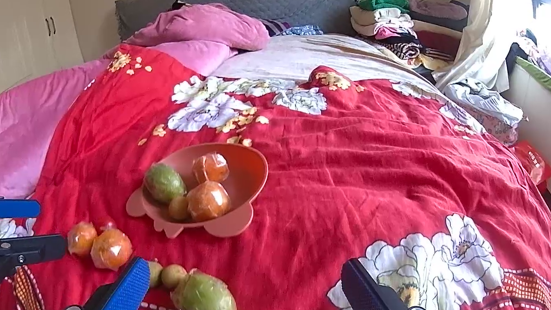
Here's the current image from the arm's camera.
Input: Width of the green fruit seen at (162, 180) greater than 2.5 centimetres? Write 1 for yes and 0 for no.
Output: 1
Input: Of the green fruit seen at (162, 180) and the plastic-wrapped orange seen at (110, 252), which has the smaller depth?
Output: the plastic-wrapped orange
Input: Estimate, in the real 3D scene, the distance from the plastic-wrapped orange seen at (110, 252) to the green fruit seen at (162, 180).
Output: 9.8 centimetres
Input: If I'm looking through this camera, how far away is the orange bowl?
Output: 28.7 centimetres
